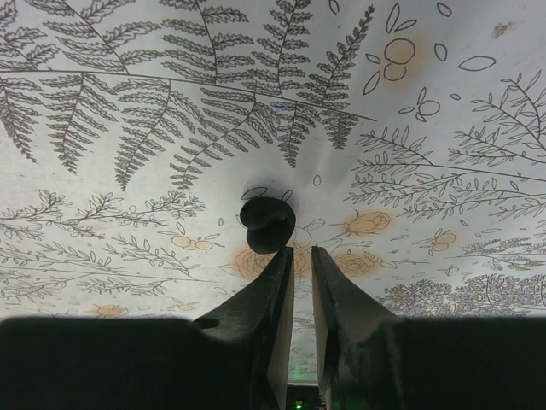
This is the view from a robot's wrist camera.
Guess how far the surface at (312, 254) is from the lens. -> It's roughly 14.6 centimetres from the lens.
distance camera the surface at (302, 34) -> It's about 9.9 centimetres away.
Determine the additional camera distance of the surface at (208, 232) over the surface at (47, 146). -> Depth difference is 4.1 centimetres.
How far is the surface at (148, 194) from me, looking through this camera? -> Depth: 15.1 centimetres.
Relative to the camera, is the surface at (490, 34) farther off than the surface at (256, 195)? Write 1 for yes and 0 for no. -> 0
